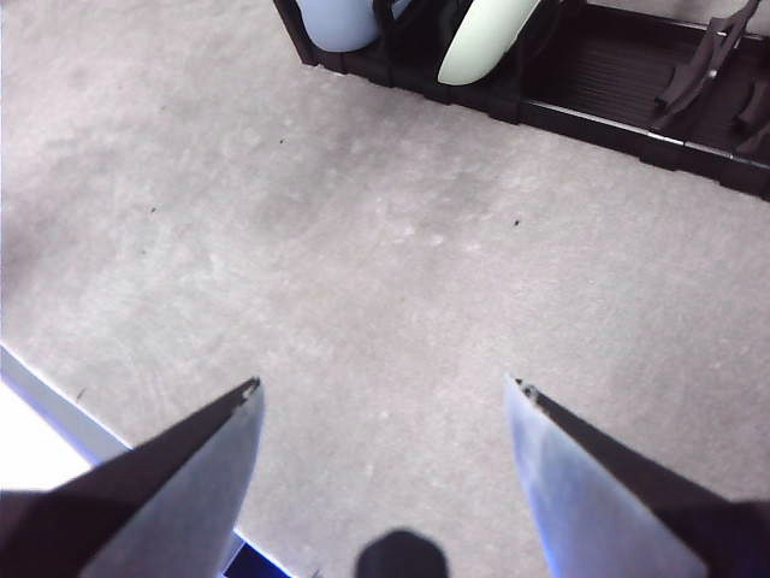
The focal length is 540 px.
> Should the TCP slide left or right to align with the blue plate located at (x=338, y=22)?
left
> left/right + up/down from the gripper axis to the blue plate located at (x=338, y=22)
4.0 cm left / 10.9 cm up
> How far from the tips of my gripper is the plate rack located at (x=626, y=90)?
34.9 cm
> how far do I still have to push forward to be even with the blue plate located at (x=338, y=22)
32.4 cm
